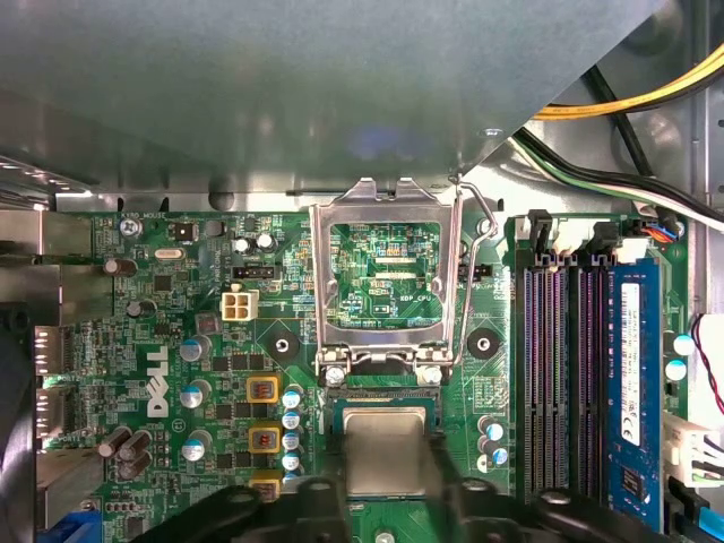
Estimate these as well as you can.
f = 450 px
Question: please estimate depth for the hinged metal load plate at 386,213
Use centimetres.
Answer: 14.3 centimetres

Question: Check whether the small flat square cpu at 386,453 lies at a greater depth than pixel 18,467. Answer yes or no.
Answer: Yes

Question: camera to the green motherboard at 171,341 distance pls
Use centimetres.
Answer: 16.5 centimetres

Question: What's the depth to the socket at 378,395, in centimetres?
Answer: 16.2 centimetres

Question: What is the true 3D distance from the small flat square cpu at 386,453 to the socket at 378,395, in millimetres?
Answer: 21 millimetres

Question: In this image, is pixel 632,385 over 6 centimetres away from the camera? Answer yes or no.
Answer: Yes

